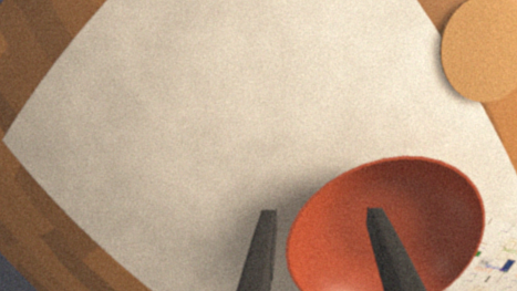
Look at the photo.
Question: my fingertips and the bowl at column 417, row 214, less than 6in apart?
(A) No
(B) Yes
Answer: A

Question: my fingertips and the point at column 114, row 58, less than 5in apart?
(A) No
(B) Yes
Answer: A

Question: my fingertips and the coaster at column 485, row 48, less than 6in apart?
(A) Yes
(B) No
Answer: B

